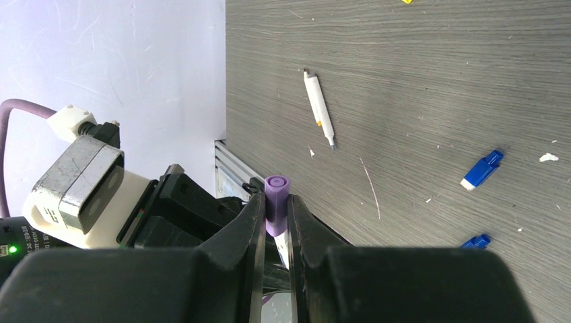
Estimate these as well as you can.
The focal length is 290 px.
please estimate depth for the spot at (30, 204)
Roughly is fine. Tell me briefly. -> About 15 cm.
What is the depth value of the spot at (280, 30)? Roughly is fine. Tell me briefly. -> Depth: 46 cm.
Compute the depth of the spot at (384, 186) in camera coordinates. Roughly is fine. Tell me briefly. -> Approximately 34 cm.
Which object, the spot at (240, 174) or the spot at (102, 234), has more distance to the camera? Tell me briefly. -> The spot at (240, 174) is farther.
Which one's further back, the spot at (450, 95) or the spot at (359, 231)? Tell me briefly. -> The spot at (359, 231), I'd say.
